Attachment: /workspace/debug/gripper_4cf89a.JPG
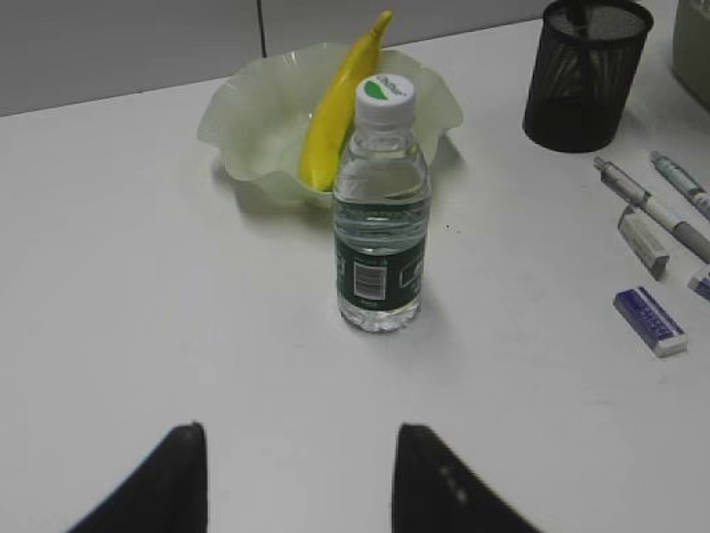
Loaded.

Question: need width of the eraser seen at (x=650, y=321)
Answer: 2.2 cm.

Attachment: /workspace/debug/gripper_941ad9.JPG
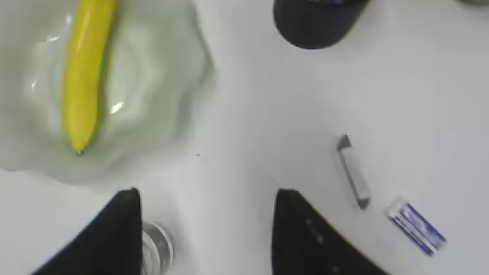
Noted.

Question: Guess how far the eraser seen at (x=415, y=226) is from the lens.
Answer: 38.9 cm.

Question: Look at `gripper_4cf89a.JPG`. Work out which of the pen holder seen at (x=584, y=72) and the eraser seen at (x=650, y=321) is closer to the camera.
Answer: The eraser.

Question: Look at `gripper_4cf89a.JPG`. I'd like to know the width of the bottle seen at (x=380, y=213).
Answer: 5.6 cm.

